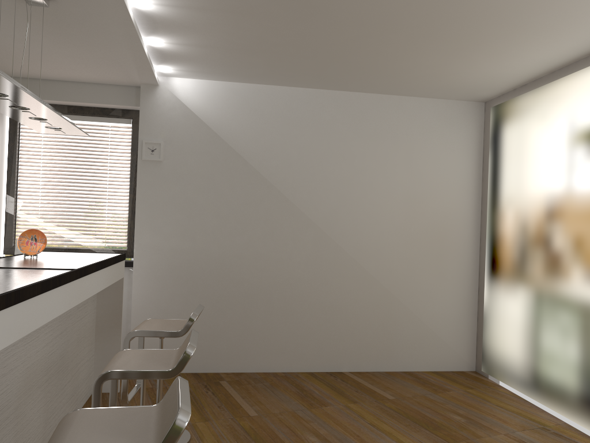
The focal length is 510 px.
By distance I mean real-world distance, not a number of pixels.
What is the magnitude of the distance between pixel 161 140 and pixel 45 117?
5.91 feet

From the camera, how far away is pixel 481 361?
202 inches

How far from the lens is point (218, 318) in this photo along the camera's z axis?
483 centimetres

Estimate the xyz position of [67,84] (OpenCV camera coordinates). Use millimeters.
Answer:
(-2110, -1267, 4730)

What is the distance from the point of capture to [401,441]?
3.41 metres

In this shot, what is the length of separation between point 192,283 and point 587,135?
11.5ft

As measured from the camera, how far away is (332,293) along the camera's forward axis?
4996mm

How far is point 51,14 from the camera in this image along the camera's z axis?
10.4 ft

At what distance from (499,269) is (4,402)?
13.5 ft

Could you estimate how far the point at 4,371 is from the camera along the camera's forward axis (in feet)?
7.66

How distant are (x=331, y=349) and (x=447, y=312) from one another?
1246mm

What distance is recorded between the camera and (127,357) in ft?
8.13

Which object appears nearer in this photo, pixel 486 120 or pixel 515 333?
pixel 515 333

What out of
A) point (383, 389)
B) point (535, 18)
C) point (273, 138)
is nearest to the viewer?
point (535, 18)

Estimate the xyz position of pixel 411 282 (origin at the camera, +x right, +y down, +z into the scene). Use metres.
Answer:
(1.17, 0.61, 5.12)

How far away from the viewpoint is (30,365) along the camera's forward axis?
105 inches

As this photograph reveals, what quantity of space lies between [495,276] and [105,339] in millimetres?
3560

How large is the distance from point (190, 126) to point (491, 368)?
367 centimetres

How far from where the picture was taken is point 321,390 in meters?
4.41

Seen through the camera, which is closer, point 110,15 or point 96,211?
point 110,15

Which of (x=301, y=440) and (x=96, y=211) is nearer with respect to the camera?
(x=301, y=440)

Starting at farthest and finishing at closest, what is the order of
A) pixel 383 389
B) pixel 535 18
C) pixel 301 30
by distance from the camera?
1. pixel 383 389
2. pixel 301 30
3. pixel 535 18

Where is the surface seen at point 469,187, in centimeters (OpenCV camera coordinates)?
(179, -34, 522)
